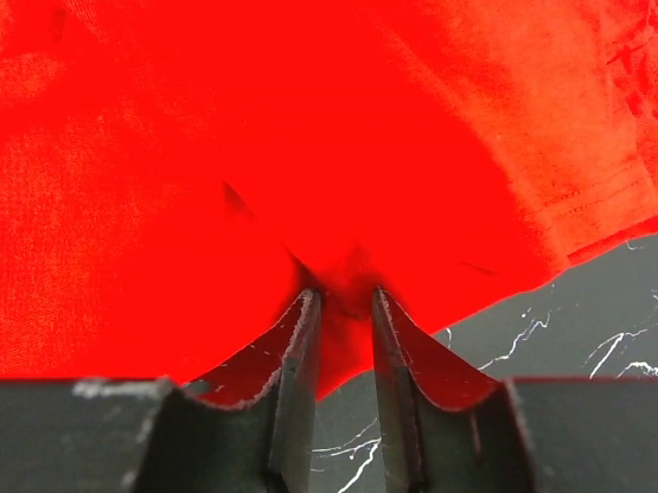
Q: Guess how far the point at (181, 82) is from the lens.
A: In camera coordinates, the point at (181, 82) has a depth of 121mm.
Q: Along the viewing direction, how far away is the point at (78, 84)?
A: From the lens, the point at (78, 84) is about 117mm away.
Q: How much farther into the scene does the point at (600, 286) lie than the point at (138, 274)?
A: Taking the point at (138, 274) as the reference, the point at (600, 286) is farther away by 79mm.
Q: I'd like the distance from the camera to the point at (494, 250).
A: The distance from the camera to the point at (494, 250) comes out to 149mm.
